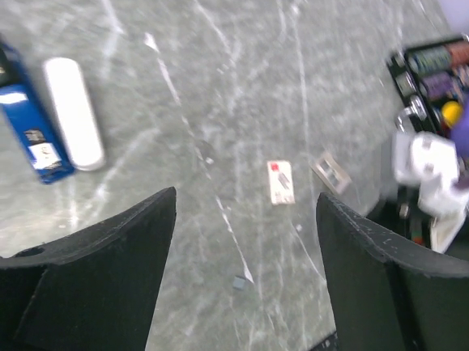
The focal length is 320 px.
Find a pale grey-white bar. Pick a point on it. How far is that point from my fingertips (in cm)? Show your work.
Where the fingertips would meet: pixel (245, 196), depth ≈ 14.9 cm
Pale grey-white bar: pixel (73, 112), depth ≈ 29.2 cm
Forward = object depth - fingertip depth = 29.2 - 14.9 = 14.3 cm
Right of the fingertips ≈ -16.6 cm
Down from the fingertips ≈ -6.1 cm
Straight-line distance = √(forward² + right² + down²) = √(14.3² + (-16.6)² + (-6.1)²) = 22.7 cm
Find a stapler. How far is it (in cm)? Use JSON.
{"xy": [31, 130], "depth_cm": 27.7}
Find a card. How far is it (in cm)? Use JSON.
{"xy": [280, 181], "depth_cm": 39.1}
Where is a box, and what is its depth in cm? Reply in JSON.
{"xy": [331, 171], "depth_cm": 44.6}
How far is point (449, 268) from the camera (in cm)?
6.4
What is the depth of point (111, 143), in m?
0.341
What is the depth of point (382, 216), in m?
0.272
